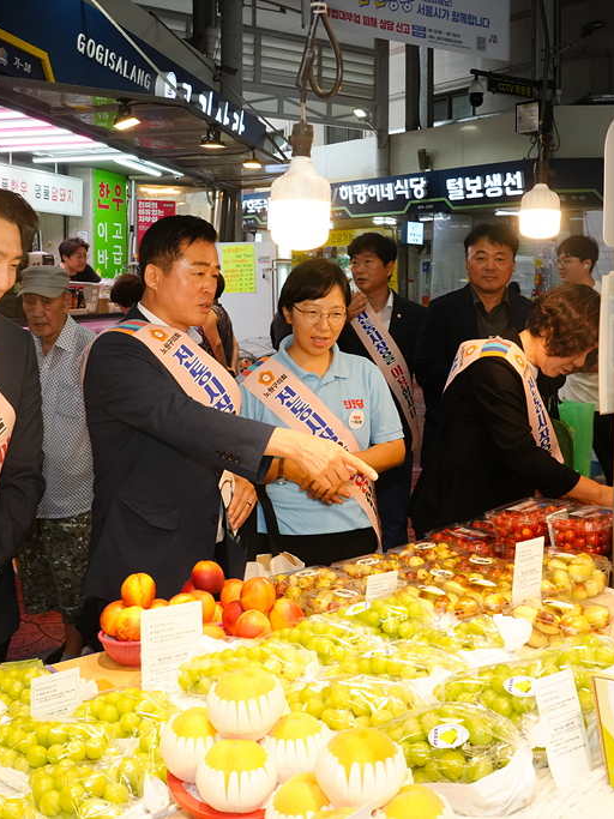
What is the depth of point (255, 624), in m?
2.100
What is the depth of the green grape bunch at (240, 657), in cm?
179.2
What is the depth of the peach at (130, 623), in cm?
204.0
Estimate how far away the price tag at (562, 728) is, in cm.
152.6
